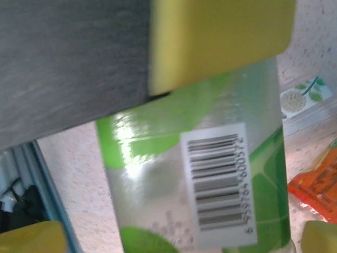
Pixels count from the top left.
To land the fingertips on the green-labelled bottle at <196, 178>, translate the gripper 0.1 inches to the right, 1.3 inches up and 0.4 inches back.
